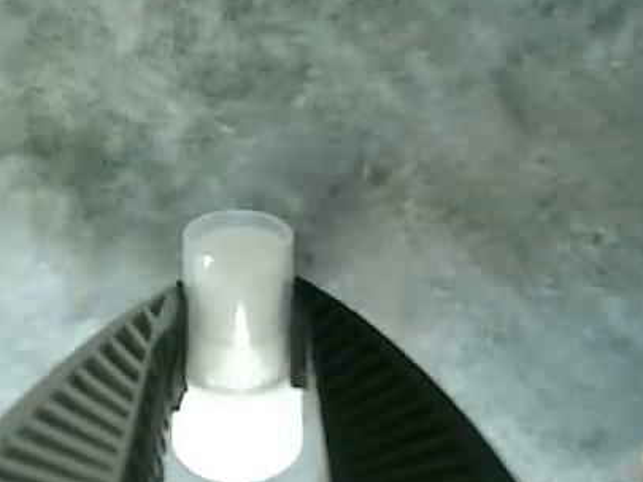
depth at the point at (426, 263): 129 mm
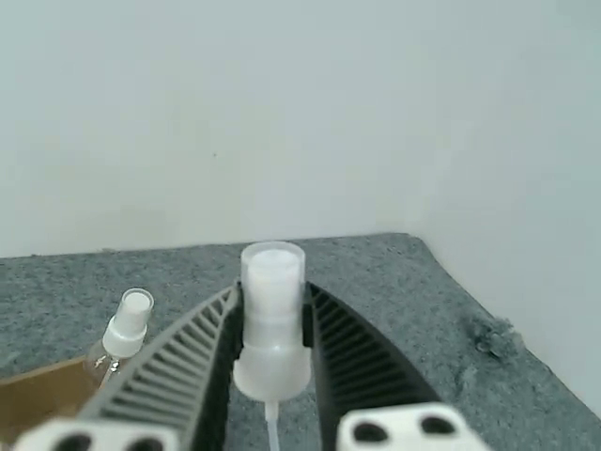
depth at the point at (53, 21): 363 mm
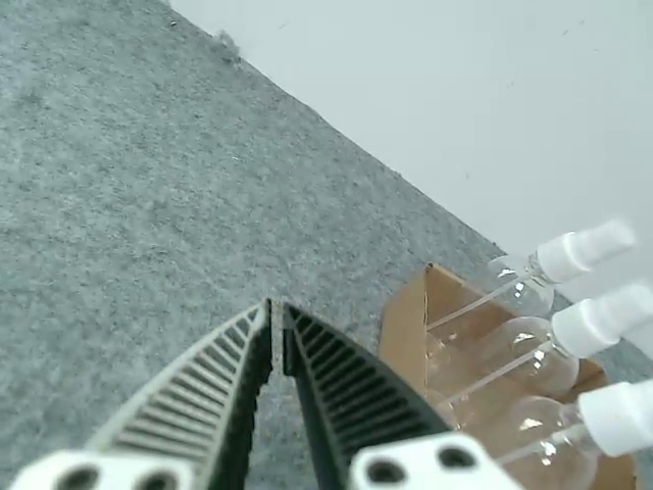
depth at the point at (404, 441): 82 mm
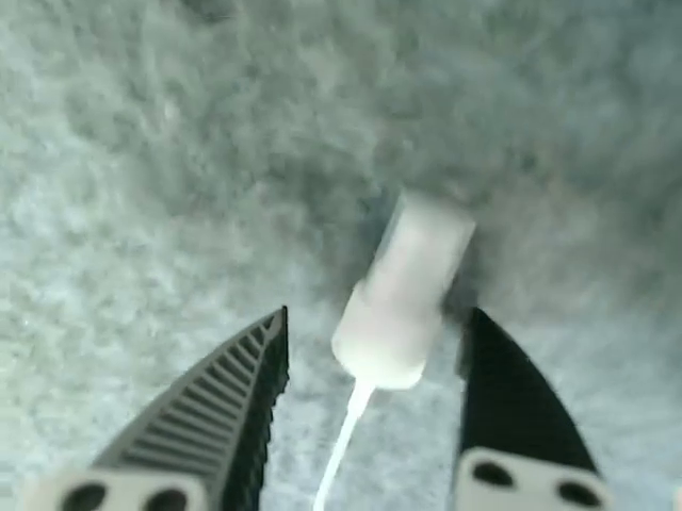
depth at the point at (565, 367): 135 mm
